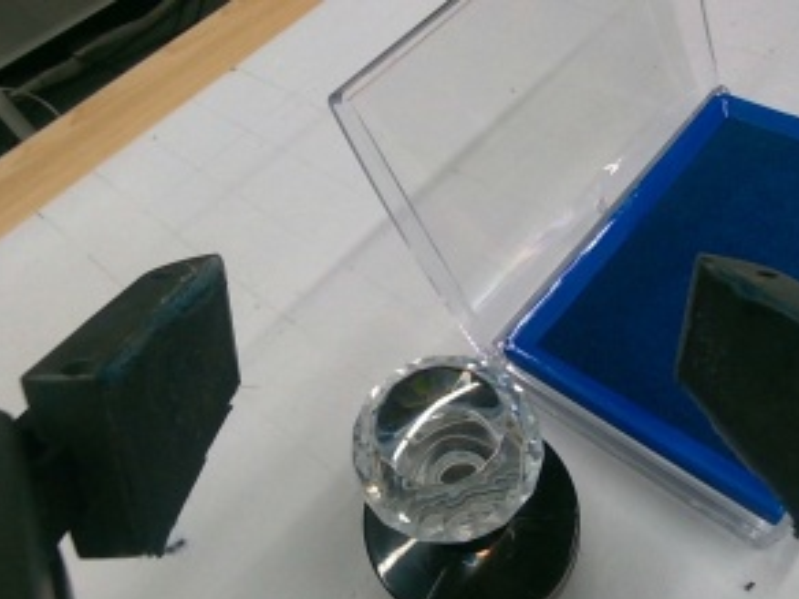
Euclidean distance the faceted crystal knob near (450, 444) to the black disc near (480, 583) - 47 millimetres
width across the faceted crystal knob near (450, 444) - 32 millimetres
